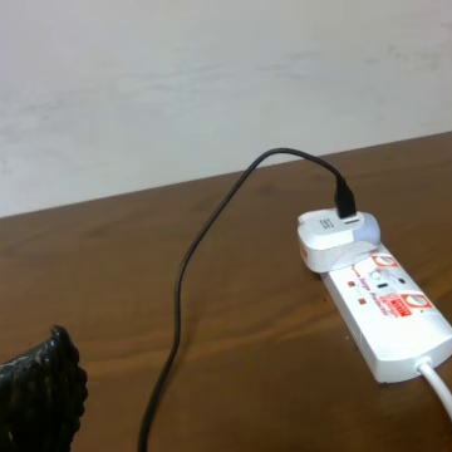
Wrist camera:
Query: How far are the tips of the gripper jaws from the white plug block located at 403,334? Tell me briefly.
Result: Roughly 8.3 in.
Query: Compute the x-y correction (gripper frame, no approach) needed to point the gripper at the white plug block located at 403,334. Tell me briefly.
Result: Move 3.4 in to the right and 4.5 in down.
